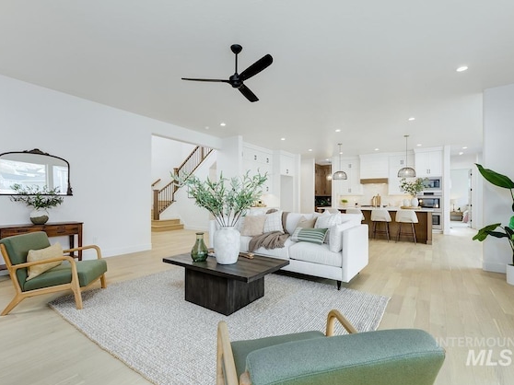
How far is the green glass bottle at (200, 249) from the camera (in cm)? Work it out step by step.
Edges: (199, 232), (199, 262)
Physical size ≈ 34.2 cm
Size in the image = 262 - 232 = 30 px
Focal length ≈ 260 px
Distance = focal length * physical size / size in the image = 260 * 34.2 / 30 = 296.4 cm
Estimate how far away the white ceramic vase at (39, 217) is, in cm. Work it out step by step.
Edges: (29, 216), (49, 216)
Physical size ≈ 29.7 cm
Size in the image = 49 - 29 = 20 px
Distance = focal length * physical size / size in the image = 260 * 29.7 / 20 = 386.1 cm
